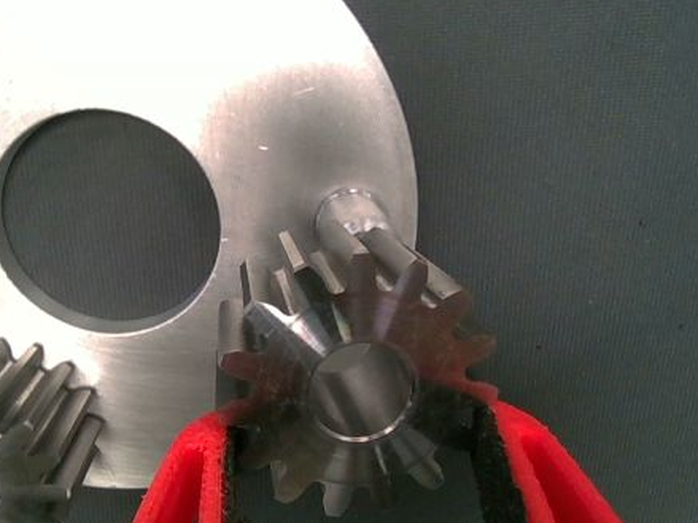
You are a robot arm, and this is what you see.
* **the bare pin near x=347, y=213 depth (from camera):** 5in
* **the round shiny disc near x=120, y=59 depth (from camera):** 4in
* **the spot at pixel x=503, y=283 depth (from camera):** 6in
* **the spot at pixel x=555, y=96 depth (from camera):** 5in
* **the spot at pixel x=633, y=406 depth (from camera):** 6in
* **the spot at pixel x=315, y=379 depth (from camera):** 3in
